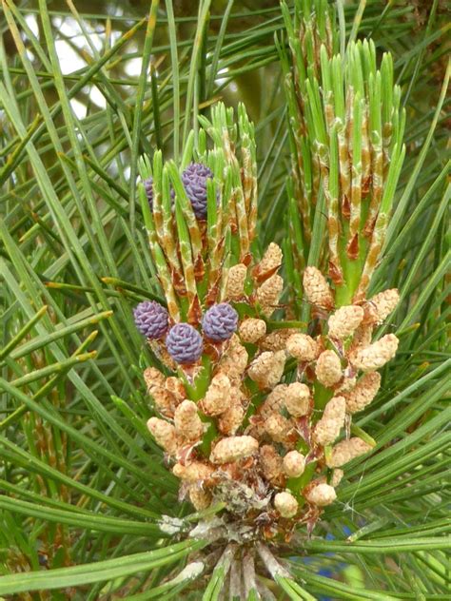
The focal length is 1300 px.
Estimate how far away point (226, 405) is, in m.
0.367
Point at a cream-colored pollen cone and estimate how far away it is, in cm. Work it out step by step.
Location: (233, 449)
Edges: (210, 455), (258, 442)
Size in the image = sqrt((258 - 210)**2 + (455 - 442)**2) = 50 px
Physical size ~ 1.4 cm
Distance from the camera = focal length * physical size / size in the image = 1300 * 1.4 / 50 = 36.4 cm
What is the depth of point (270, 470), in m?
0.388
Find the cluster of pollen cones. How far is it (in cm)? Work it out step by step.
Location: (273, 412)
Edges: (202, 509), (333, 295)
Size in the image = sqrt((333 - 202)**2 + (509 - 295)**2) = 251 px
Physical size ~ 7.4 cm
Distance from the camera = focal length * physical size / size in the image = 1300 * 7.4 / 251 = 38.3 cm
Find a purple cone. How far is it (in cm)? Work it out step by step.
Location: (197, 186)
Edges: (195, 163), (199, 218)
Size in the image = sqrt((199 - 195)**2 + (218 - 163)**2) = 55 px
Physical size ~ 1.5 cm
Distance from the camera = focal length * physical size / size in the image = 1300 * 1.5 / 55 = 35.5 cm
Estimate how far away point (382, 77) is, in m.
0.358
